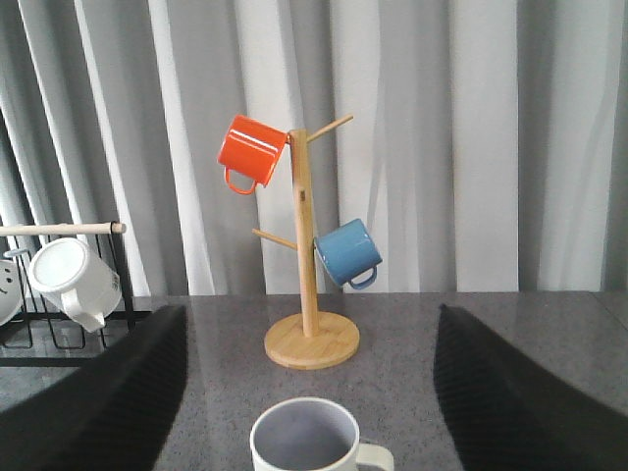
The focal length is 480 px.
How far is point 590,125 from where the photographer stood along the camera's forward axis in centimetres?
66.6

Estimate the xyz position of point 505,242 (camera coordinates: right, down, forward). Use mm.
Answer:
(297, 28, 739)

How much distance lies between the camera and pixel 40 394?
0.075 metres

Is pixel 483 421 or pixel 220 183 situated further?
pixel 220 183

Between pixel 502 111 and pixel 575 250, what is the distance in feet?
0.787

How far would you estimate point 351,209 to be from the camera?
2.491 feet

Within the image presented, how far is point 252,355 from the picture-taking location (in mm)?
638

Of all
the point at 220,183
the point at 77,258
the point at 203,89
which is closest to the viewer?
the point at 77,258

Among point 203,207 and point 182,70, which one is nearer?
point 182,70

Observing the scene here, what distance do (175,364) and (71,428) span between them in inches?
1.56

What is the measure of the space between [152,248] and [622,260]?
757mm

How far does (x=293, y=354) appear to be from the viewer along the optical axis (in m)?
0.623

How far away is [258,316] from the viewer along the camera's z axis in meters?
0.735

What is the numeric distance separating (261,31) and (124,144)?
291mm

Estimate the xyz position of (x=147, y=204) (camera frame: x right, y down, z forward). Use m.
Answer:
(-0.281, -0.034, 0.836)

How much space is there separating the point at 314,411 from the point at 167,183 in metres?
0.523

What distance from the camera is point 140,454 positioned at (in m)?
0.058

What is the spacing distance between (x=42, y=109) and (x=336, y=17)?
1.631 feet

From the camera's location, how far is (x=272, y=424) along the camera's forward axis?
40.0cm

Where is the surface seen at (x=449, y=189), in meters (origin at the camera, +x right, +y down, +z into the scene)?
(0.214, -0.053, 0.744)

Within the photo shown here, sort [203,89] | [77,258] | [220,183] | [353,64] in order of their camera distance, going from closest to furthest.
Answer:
1. [77,258]
2. [353,64]
3. [203,89]
4. [220,183]

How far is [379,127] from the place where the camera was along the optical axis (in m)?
0.708
